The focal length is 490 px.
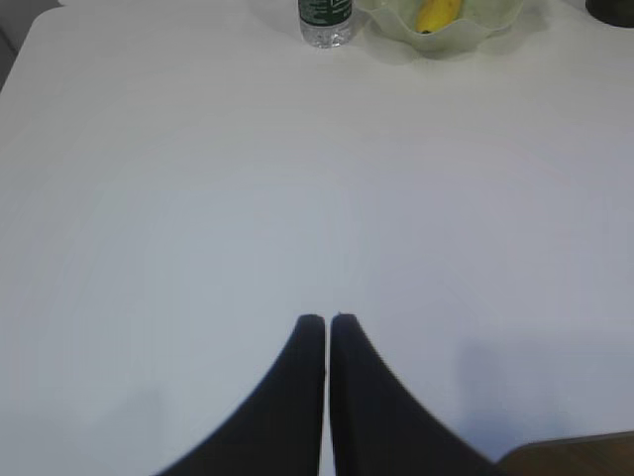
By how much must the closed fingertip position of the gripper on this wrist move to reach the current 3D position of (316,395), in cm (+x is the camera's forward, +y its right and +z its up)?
(-3.6, -0.3, 0.2)

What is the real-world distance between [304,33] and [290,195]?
0.230m

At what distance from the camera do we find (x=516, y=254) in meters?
0.376

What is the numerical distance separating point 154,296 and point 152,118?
20.8 cm

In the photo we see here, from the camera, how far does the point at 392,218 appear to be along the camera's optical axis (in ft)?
1.325

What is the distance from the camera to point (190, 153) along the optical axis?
18.32 inches

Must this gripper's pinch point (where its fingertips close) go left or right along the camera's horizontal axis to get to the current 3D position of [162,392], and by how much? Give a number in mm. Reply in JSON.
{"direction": "left", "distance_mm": 107}

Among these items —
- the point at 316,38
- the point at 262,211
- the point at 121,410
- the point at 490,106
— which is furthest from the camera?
the point at 316,38

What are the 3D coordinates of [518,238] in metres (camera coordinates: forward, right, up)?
(0.384, 0.157, -0.012)

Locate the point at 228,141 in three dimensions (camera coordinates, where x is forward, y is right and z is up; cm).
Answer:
(47.2, -8.7, 7.9)

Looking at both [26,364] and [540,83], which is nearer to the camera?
[26,364]

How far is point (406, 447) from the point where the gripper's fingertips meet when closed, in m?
0.054

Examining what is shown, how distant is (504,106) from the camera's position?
47.4 centimetres

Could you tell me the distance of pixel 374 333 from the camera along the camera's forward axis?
0.346 metres

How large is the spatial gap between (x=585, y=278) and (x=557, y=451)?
0.129 meters

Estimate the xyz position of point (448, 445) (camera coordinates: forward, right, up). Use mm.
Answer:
(68, 18, -31)

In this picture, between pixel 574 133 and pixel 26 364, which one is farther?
pixel 574 133

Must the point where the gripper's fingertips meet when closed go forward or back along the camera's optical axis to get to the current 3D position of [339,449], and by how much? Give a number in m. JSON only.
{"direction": "back", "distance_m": 0.025}

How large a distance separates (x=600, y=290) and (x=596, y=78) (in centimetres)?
24.5

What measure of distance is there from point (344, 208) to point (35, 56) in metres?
0.433

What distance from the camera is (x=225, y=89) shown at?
52.0 centimetres

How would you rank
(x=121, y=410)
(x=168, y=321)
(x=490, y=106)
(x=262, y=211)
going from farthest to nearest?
(x=490, y=106) → (x=262, y=211) → (x=168, y=321) → (x=121, y=410)

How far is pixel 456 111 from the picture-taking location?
474 millimetres

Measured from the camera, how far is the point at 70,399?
13.18 inches

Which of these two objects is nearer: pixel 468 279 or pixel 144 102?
pixel 468 279

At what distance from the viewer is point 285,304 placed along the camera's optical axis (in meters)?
0.364

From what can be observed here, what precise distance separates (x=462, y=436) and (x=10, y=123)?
0.513 m
